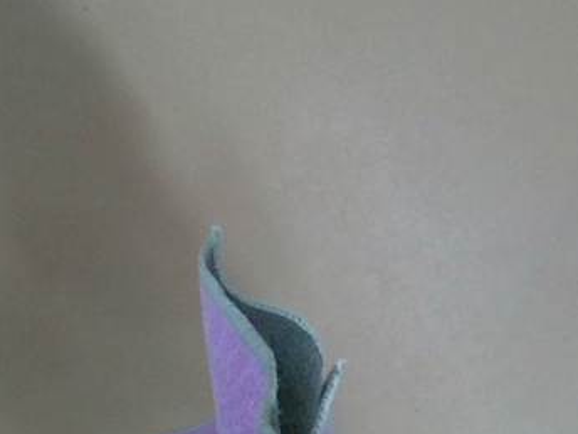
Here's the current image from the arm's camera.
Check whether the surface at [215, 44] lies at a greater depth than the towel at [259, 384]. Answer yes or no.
Yes
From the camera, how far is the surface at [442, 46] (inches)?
20.3 in
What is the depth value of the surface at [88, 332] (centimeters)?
54.4 cm
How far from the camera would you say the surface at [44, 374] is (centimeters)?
54.9 cm
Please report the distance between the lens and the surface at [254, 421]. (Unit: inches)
6.1 in
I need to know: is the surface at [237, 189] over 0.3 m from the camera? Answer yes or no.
Yes
